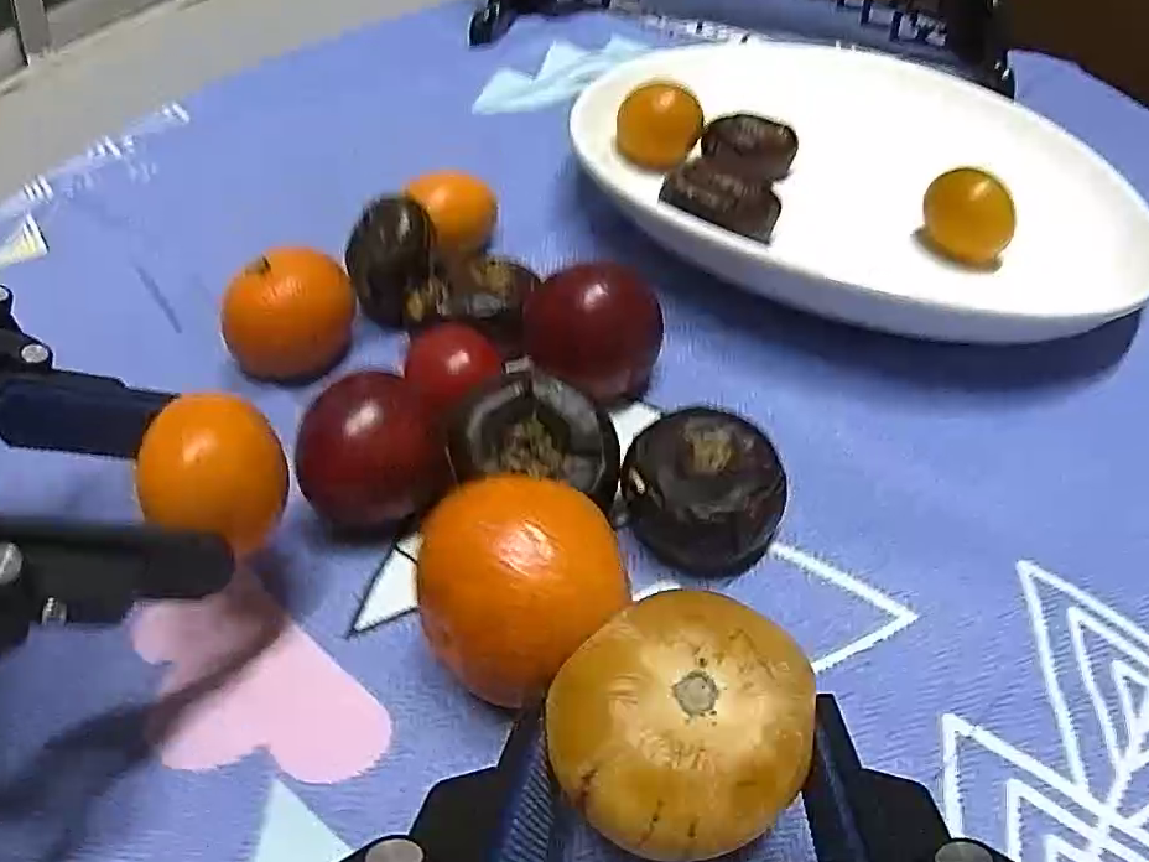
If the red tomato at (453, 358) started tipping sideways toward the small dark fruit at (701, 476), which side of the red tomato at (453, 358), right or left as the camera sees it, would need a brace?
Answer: Right.
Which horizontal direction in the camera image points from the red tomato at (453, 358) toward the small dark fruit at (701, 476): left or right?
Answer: Right.
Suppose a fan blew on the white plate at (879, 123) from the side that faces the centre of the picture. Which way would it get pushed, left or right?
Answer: Right.
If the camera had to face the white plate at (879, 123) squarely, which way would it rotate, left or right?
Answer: Right.
